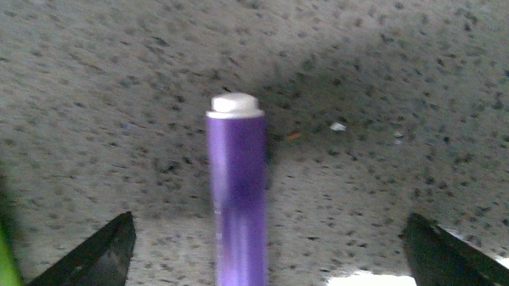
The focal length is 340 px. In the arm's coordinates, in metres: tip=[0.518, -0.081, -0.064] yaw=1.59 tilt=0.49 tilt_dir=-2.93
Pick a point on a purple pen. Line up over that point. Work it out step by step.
Purple pen: pixel (235, 121)
Going straight down, the gripper lands at: (266, 228)
Offset right in the picture ≈ -0.008 m
Offset up in the picture ≈ 0.031 m
Picture right, in the arm's axes = (cos(yaw), sin(yaw)) = (cos(1.59), sin(1.59)) = (-0.019, 1.000)
Picture up, in the arm's axes = (-sin(yaw), cos(yaw)) = (-1.000, -0.019)
Move = offset right × picture right + offset up × picture up = -0.008 × (-0.019, 1.000) + 0.031 × (-1.000, -0.019) = (-0.031, -0.009) m
New position = tip + move = (0.518, -0.081) + (-0.031, -0.009) = (0.487, -0.090) m
Length of the move = √((-0.031)² + (-0.009)²) = 0.032 m
Lined up already (within 0.02 m)? 0.032 ≥ 0.02, so no
